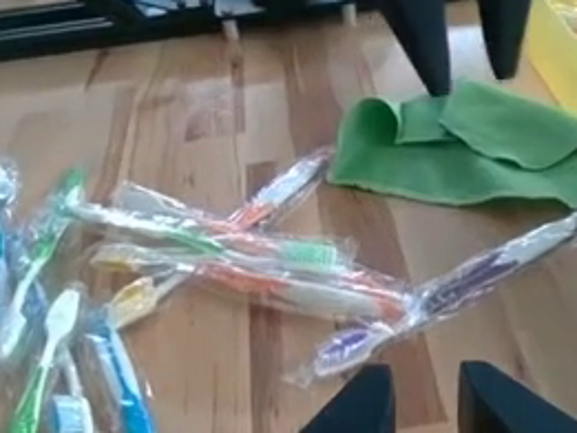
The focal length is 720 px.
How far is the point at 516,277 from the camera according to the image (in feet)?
1.22

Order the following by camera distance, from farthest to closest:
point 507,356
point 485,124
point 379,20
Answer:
point 379,20 → point 485,124 → point 507,356

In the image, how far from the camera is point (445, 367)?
1.089 ft

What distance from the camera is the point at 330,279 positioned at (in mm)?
386

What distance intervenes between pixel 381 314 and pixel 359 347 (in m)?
0.02

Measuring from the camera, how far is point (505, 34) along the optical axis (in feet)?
0.93

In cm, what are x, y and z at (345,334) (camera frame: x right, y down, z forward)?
(3.0, 6.0, 35.8)

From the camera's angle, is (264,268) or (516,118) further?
(516,118)

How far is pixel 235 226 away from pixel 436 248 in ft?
0.40

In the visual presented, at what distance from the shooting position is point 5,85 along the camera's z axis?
0.64m

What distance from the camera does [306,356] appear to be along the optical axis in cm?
35.1

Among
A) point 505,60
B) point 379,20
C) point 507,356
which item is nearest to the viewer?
point 505,60

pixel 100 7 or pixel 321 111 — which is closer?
pixel 321 111

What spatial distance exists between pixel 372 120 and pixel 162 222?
151 millimetres

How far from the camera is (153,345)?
1.226 feet

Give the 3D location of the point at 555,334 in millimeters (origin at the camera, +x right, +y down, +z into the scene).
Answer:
(132, 58, 337)

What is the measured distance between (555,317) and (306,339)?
0.13m

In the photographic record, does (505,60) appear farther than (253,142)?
No

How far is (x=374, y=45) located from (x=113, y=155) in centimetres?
23.6

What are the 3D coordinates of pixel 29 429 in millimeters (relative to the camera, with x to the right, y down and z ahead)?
(-115, 96, 330)

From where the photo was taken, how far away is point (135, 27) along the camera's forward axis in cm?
66.6

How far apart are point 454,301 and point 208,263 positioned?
0.14 m

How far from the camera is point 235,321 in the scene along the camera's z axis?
378mm
